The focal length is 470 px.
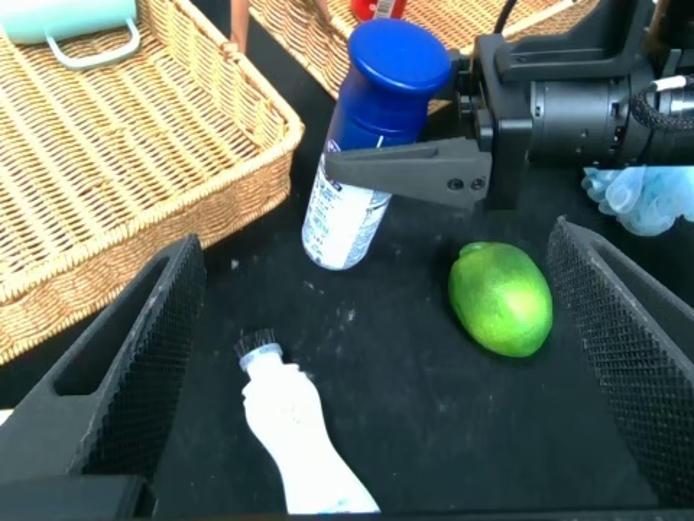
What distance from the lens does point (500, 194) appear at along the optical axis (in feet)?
0.736

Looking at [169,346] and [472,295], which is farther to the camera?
[472,295]

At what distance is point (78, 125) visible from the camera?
352 mm

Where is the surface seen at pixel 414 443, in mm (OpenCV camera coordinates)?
(43, 116, 298)

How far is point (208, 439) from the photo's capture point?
0.275 m

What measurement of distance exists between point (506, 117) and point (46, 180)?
1.005 feet

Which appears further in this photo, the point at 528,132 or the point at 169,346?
the point at 528,132

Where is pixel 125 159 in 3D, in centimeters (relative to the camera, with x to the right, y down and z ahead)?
(-16.7, -7.6, 34.7)

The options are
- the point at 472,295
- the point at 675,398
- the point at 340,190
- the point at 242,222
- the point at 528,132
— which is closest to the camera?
the point at 675,398

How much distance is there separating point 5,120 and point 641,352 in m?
0.417

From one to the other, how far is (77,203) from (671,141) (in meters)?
0.355

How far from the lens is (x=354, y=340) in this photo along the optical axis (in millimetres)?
324

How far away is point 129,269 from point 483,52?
0.244 meters

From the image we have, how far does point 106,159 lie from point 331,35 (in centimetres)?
21.0

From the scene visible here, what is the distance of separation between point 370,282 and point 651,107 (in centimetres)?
20.1

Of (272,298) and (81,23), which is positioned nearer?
(272,298)

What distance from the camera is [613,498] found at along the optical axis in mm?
307

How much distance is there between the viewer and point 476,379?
32.9cm

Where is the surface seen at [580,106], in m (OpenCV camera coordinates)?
(0.109, -0.072, 0.219)

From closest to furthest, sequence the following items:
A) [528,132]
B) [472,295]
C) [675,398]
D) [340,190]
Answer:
[675,398] < [528,132] < [340,190] < [472,295]

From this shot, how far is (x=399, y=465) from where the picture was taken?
0.951ft

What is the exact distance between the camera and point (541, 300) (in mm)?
309

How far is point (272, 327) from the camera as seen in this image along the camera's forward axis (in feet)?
1.038
